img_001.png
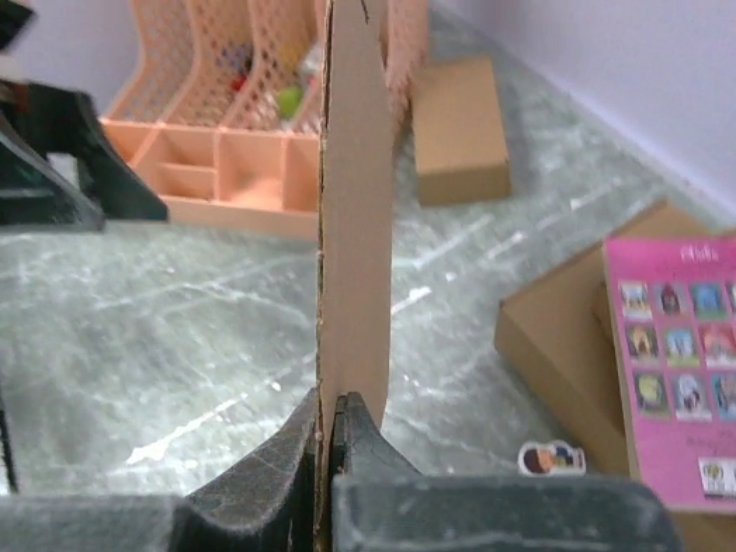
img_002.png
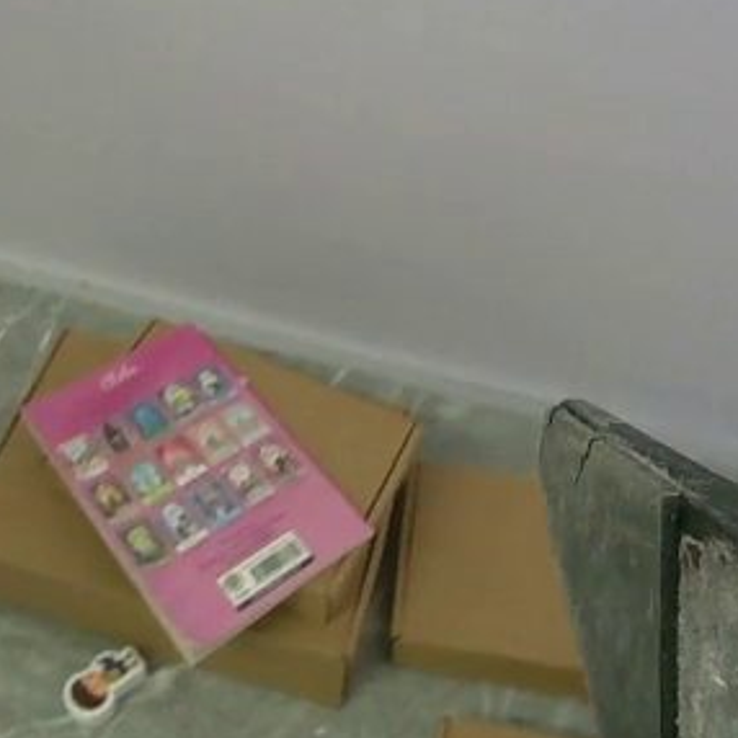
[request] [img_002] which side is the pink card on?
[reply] left
